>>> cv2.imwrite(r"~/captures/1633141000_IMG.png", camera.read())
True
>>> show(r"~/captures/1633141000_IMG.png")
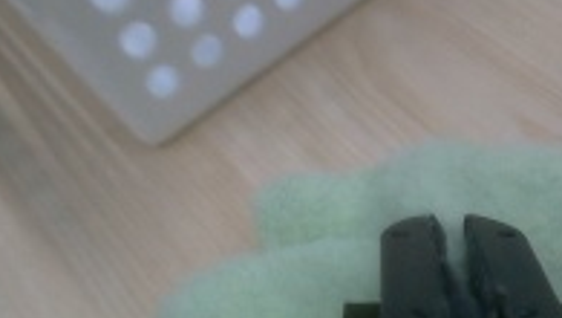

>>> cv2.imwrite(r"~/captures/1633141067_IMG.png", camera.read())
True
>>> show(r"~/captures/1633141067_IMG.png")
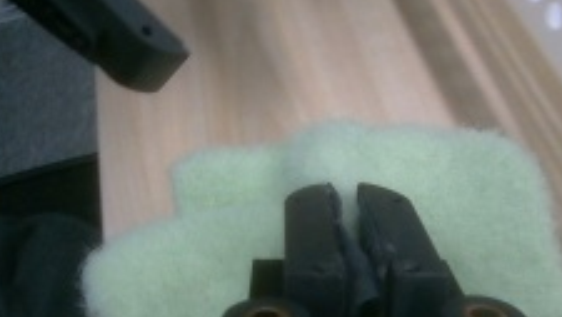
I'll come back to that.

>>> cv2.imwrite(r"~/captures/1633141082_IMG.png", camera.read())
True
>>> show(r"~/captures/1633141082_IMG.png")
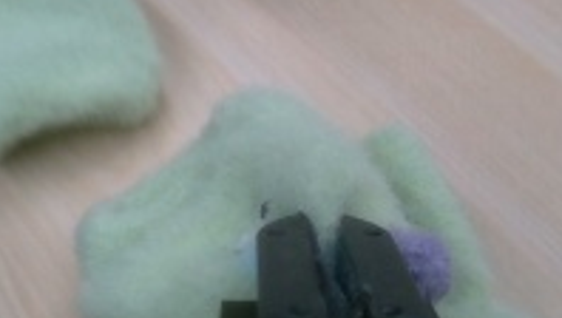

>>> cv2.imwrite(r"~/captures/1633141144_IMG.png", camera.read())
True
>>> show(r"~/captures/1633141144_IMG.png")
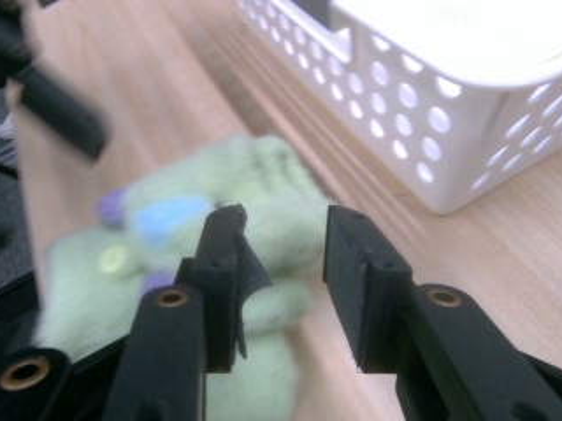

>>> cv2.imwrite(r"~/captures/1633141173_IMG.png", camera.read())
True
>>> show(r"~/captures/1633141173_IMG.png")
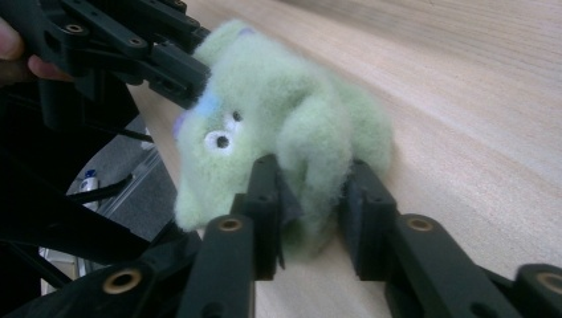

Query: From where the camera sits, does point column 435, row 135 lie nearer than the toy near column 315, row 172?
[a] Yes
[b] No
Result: [b] No
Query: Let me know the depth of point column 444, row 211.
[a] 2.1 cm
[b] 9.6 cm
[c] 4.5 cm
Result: [b] 9.6 cm
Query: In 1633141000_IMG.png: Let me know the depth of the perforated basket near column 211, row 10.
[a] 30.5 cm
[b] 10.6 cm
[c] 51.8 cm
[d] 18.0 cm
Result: [d] 18.0 cm
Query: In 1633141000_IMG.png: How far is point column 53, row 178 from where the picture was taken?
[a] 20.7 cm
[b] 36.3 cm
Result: [a] 20.7 cm
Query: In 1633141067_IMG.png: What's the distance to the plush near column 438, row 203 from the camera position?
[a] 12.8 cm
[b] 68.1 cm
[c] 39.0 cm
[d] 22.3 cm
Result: [a] 12.8 cm
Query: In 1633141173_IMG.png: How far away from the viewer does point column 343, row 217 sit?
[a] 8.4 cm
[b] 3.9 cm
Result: [a] 8.4 cm
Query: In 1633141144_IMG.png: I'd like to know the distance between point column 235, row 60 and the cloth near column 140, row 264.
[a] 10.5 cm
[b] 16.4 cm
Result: [b] 16.4 cm
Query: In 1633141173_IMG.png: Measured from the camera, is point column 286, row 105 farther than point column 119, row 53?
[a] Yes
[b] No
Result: [b] No
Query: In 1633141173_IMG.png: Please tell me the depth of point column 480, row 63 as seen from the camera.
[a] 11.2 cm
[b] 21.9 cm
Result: [a] 11.2 cm
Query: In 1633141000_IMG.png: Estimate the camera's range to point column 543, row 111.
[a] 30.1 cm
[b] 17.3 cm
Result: [b] 17.3 cm
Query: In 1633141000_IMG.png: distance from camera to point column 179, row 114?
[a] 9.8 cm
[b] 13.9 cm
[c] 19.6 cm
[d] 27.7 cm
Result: [c] 19.6 cm
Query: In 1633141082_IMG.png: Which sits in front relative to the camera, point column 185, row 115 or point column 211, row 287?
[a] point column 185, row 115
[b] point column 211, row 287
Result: [b] point column 211, row 287
